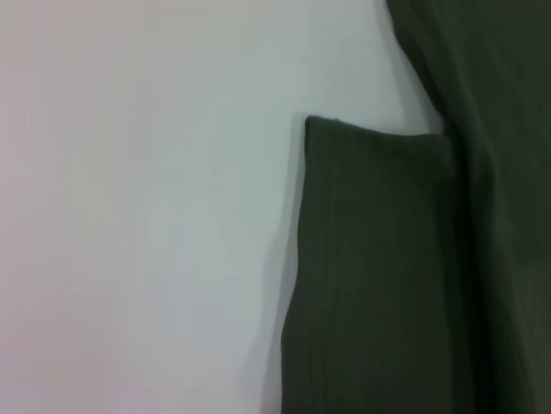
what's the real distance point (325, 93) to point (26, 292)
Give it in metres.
0.155 m
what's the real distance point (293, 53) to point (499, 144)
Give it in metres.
0.116 m
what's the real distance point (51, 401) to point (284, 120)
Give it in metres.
0.144 m
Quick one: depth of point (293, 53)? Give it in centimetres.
25.1 cm
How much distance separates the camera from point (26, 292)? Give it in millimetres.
174 mm
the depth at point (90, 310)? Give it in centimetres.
18.0 cm
